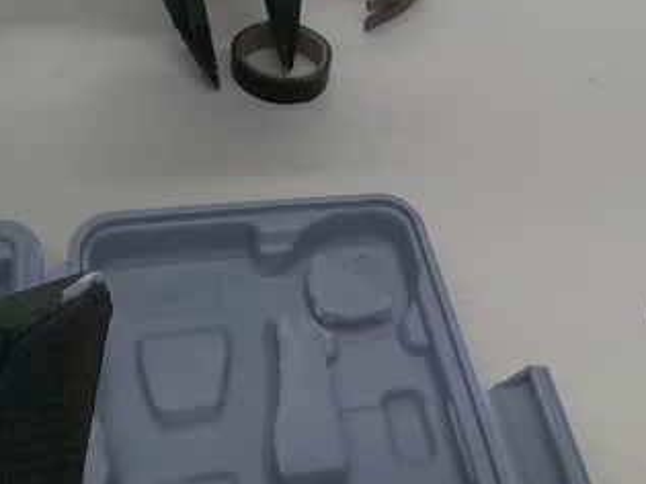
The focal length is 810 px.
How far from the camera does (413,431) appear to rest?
0.805 ft

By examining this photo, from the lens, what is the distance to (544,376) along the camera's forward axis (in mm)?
229

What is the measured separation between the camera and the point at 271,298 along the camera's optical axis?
26.8 cm

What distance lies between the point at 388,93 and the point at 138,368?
0.167 m

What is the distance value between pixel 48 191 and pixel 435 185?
148 millimetres

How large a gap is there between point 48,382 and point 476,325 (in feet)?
0.722

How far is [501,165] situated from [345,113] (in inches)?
2.68

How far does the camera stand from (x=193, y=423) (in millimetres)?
240

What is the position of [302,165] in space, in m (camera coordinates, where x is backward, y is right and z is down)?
(-0.317, -0.008, -0.030)

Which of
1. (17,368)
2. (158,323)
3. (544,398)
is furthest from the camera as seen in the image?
(158,323)

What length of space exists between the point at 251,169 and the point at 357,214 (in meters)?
0.055

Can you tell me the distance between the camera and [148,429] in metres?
0.238

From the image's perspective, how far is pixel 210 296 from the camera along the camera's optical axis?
0.268 meters

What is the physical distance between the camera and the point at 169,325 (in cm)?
26.0

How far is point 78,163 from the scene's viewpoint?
0.304 m

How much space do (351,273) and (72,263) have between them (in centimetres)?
9.1

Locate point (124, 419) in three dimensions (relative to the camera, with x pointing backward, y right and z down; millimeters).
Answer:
(-239, -59, 53)

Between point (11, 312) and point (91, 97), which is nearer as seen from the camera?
point (11, 312)

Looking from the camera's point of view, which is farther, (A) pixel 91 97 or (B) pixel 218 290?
(A) pixel 91 97

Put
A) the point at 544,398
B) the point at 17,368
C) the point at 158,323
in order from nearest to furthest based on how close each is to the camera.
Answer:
1. the point at 17,368
2. the point at 544,398
3. the point at 158,323

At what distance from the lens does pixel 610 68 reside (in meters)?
0.379

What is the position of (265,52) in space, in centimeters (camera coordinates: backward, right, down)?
(-35.0, -2.5, -8.2)

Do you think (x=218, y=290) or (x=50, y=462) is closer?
(x=50, y=462)
